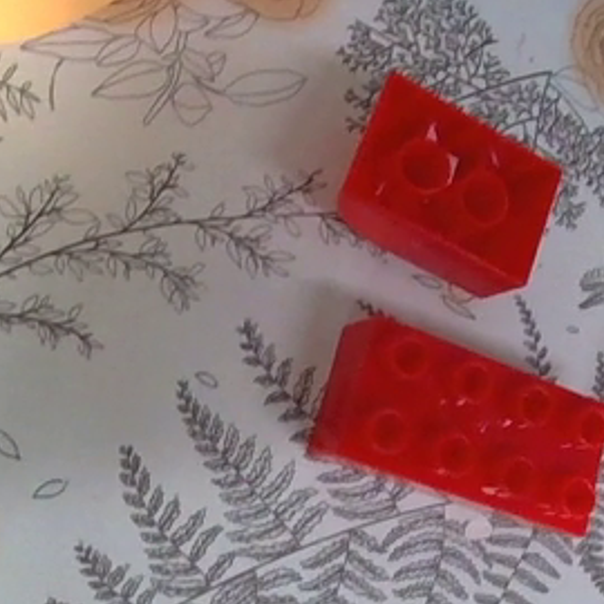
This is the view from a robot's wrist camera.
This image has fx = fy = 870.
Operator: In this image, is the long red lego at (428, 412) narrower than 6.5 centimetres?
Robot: yes
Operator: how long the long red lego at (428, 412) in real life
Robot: 6 centimetres
